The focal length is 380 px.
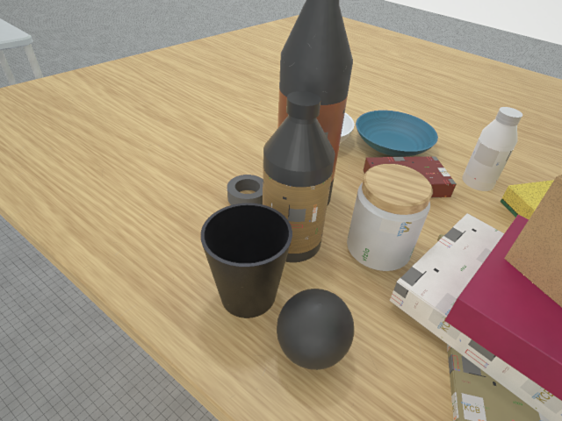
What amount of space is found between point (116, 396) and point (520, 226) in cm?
99.8

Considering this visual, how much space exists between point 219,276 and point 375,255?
170 mm

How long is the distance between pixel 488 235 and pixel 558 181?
14.7cm

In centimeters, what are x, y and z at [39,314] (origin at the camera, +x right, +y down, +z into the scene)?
(-69.0, 29.9, 114.9)

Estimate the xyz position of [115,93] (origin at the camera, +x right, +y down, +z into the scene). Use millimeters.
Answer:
(-299, -214, 716)

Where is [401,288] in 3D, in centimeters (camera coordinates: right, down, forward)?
(11.6, 7.5, 35.5)

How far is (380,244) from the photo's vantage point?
38.6 cm

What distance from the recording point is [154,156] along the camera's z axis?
0.568 meters

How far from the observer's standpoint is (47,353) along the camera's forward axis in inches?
41.79

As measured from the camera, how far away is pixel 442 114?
728 mm

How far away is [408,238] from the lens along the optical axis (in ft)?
1.246

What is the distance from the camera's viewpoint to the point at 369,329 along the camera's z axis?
36.2cm

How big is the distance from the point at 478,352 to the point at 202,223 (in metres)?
0.324

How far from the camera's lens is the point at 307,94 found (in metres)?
0.339

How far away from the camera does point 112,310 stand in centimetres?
37.3

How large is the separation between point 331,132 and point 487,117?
491 mm

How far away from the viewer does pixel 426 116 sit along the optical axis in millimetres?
718
